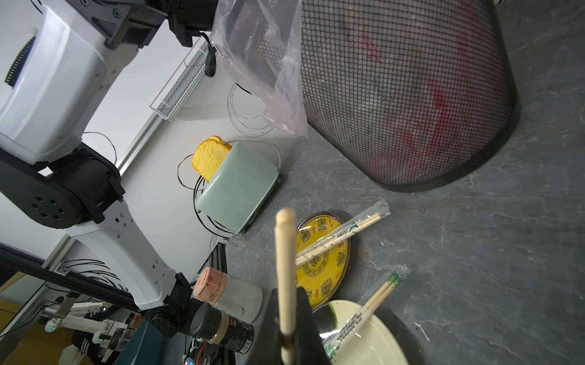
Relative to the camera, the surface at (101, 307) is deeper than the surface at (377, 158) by 0.84 m.
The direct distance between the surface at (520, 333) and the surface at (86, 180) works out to 0.47 m.
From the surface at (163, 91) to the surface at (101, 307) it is 1.19 m.
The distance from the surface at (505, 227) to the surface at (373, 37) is 0.19 m.
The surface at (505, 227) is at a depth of 0.18 m.
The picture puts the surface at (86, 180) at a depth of 0.29 m.
